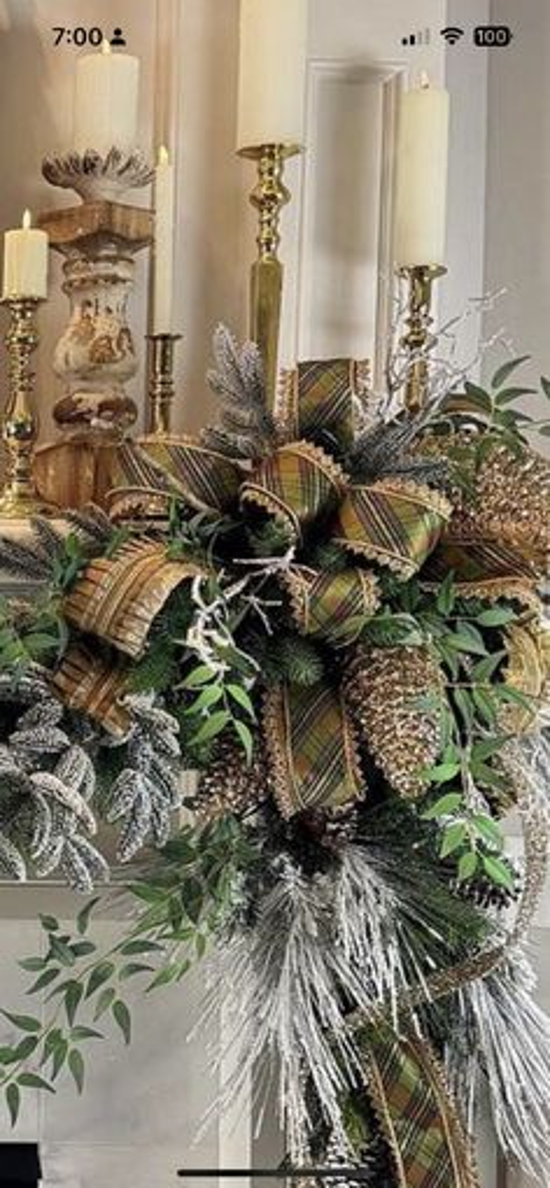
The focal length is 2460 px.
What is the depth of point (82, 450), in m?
2.833
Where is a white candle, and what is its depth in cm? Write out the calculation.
Position in the image: (422, 175)
Edge pixels: (418, 262), (425, 75)
Size in pixels = sqrt((425 - 418)**2 + (262 - 75)**2) = 187 px
True size ~ 21.9 cm
Distance = focal length * true size / size in pixels = 2460 * 21.9 / 187 = 288.1 cm
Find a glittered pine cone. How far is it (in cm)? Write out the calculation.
Position in the image: (397, 711)
Edge pixels: (383, 648), (413, 797)
Size in pixels = sqrt((413 - 383)**2 + (797 - 648)**2) = 152 px
True size ~ 15.2 cm
Distance = focal length * true size / size in pixels = 2460 * 15.2 / 152 = 246.0 cm
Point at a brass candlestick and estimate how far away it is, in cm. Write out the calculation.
Position in the image: (269, 257)
Edge pixels: (271, 145), (271, 404)
Size in pixels = 404 - 145 = 259 px
True size ~ 29.9 cm
Distance = focal length * true size / size in pixels = 2460 * 29.9 / 259 = 284.0 cm
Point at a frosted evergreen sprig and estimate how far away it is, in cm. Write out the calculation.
Position in the image: (147, 779)
Edge pixels: (129, 860), (152, 697)
Size in pixels = sqrt((152 - 129)**2 + (860 - 697)**2) = 165 px
True size ~ 16.6 cm
Distance = focal length * true size / size in pixels = 2460 * 16.6 / 165 = 247.5 cm
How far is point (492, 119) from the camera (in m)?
3.270
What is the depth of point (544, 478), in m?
2.535
